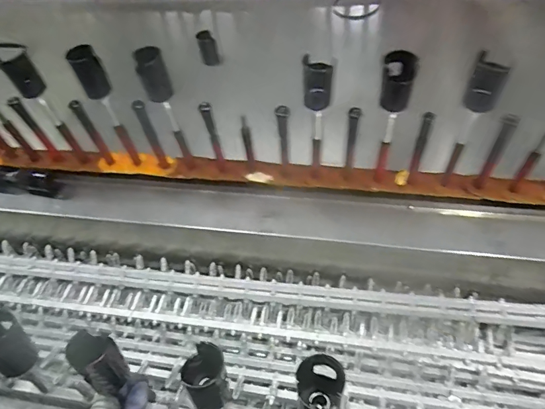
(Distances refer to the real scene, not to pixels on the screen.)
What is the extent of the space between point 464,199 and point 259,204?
13.18 inches

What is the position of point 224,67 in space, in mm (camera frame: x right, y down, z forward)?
(-142, -405, 1246)

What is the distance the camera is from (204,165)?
2.422ft

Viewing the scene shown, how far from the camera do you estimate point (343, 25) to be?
1115 millimetres

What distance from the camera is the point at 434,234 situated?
2.285ft

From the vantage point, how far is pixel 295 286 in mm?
729

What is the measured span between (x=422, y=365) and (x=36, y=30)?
1.349 meters

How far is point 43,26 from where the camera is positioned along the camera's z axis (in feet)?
4.115

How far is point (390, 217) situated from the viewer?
708 mm

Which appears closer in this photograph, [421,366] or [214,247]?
[421,366]

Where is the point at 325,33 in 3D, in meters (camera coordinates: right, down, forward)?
(0.143, -0.460, 1.130)

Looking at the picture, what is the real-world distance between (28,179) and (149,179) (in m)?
0.226

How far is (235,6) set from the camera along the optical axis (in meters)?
1.163

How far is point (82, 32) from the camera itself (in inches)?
51.34

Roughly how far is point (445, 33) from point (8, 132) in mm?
1011

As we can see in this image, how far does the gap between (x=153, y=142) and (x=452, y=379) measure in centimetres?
61.1

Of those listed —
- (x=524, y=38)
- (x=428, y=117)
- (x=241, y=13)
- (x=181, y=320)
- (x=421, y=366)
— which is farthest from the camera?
(x=241, y=13)

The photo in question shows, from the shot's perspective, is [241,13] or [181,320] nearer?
[181,320]

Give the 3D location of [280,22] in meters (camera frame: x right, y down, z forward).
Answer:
(0.023, -0.500, 1.153)

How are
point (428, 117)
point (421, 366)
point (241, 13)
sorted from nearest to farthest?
point (428, 117) < point (421, 366) < point (241, 13)

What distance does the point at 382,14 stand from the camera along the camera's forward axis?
42.49 inches

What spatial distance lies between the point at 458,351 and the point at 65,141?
756 millimetres

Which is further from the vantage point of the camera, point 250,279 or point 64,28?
point 64,28
